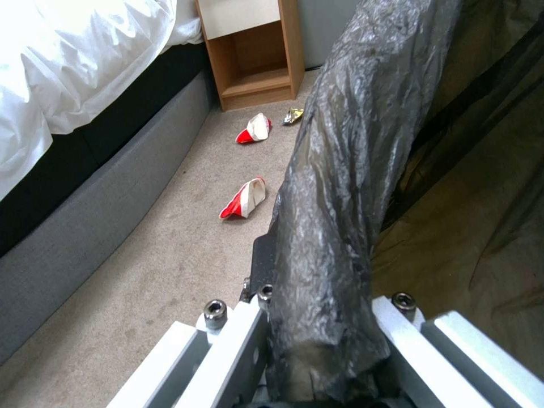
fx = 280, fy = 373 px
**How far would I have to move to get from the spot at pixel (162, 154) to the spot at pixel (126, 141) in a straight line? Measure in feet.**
0.4 ft.

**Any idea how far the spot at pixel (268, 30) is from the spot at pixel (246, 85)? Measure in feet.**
0.7 ft.

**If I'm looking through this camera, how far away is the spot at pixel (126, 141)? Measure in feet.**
2.7 ft.

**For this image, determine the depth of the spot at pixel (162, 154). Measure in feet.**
3.0 ft.

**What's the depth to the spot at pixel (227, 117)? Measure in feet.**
4.0 ft.

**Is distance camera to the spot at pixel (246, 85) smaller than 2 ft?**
No.

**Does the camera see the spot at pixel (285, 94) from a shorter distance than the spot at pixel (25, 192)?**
No.

